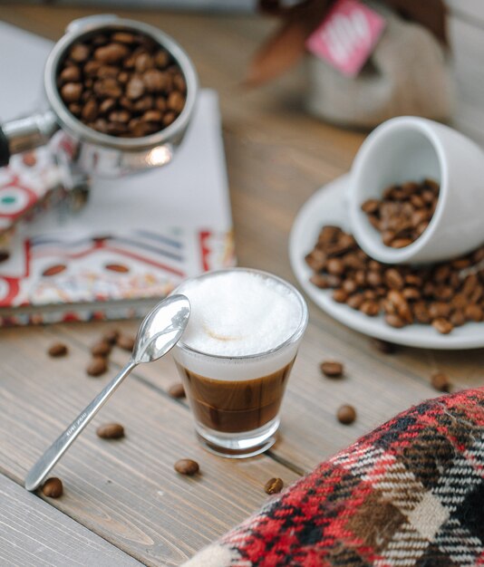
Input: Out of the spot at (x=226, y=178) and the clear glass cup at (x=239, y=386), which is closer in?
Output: The clear glass cup at (x=239, y=386)
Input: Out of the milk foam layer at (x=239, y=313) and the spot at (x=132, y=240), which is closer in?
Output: The milk foam layer at (x=239, y=313)
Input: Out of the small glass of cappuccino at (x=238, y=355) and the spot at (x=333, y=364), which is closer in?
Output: The small glass of cappuccino at (x=238, y=355)
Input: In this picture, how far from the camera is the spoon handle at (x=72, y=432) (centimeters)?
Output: Approx. 58.0 cm
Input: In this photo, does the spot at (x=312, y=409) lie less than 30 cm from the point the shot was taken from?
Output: No
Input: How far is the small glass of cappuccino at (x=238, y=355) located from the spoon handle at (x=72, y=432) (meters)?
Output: Approx. 0.086 m
